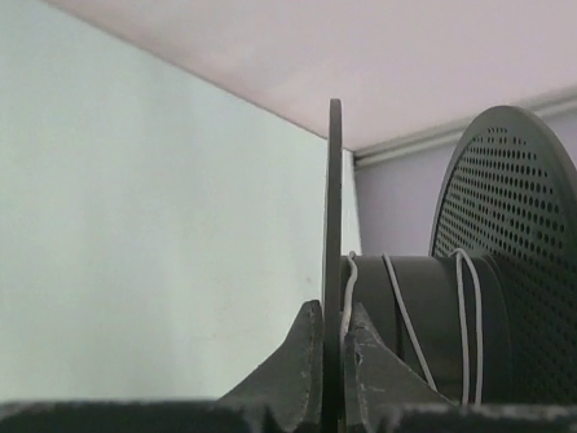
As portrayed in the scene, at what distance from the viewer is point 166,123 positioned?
573mm

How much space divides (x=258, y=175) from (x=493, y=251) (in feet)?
1.70

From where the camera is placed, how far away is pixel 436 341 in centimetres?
17.2

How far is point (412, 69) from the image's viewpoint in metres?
0.67

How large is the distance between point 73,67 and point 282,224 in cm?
32.2

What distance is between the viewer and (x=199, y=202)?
23.22 inches

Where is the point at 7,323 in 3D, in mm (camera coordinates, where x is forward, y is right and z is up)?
(398, -211, -82)

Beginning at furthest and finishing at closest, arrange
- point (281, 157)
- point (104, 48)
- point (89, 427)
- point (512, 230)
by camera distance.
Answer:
point (281, 157) > point (104, 48) > point (512, 230) > point (89, 427)

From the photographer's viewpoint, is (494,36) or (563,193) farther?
(494,36)

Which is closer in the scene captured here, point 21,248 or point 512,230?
point 512,230

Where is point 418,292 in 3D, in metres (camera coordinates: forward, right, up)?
(0.185, 0.049, -0.029)

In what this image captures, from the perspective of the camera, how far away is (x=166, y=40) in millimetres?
572

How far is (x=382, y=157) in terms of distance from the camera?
948 millimetres

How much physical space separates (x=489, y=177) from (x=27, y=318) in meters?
0.37

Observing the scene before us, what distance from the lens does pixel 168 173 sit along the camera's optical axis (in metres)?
0.56

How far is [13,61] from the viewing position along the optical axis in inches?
17.71

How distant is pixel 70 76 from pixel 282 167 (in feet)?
1.04

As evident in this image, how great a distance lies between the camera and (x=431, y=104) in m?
0.78

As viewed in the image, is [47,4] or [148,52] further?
[148,52]

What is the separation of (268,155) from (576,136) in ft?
1.60

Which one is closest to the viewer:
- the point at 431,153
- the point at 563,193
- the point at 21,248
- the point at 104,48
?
the point at 563,193

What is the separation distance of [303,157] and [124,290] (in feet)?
1.26

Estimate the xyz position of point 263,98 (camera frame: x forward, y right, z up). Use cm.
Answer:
(71.3, -3.3, 16.0)
